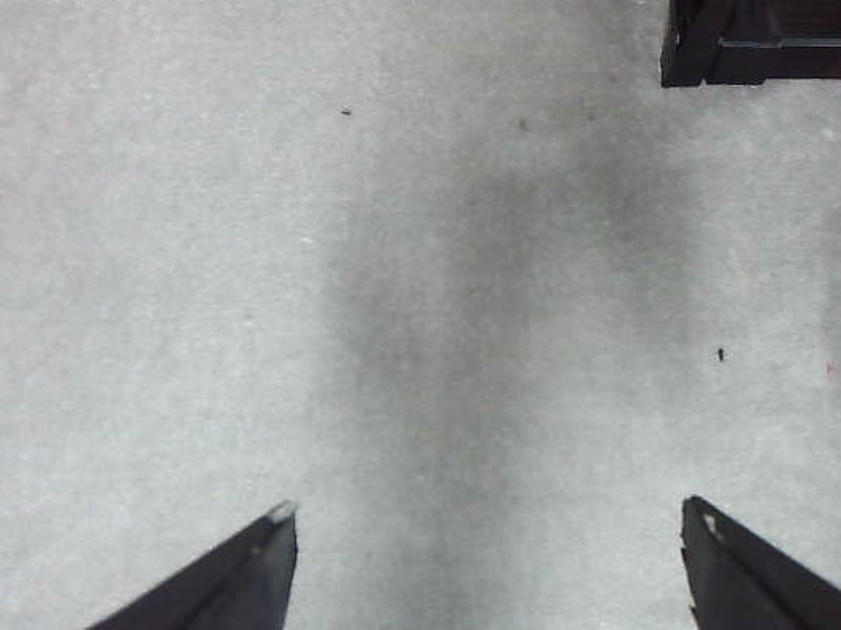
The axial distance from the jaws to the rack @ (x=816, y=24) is 23.3 cm.
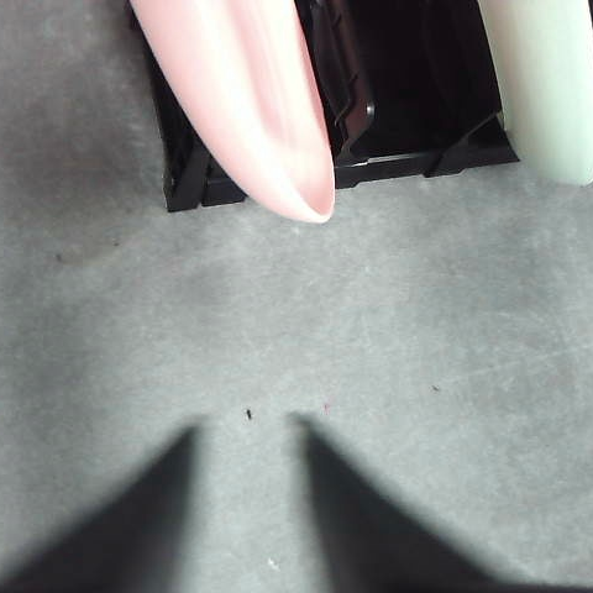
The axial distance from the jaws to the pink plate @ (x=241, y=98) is 6.6 cm.
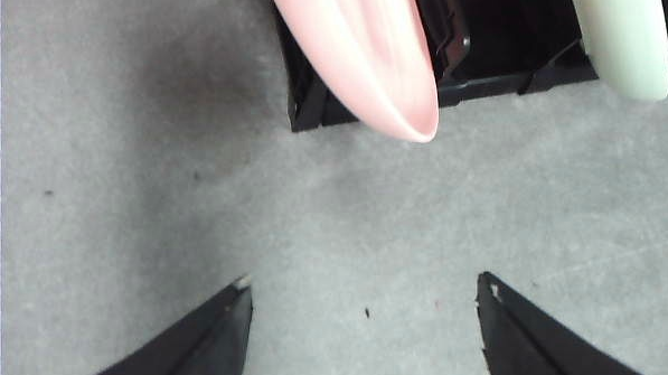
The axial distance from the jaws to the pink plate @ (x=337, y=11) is 6.5 cm.
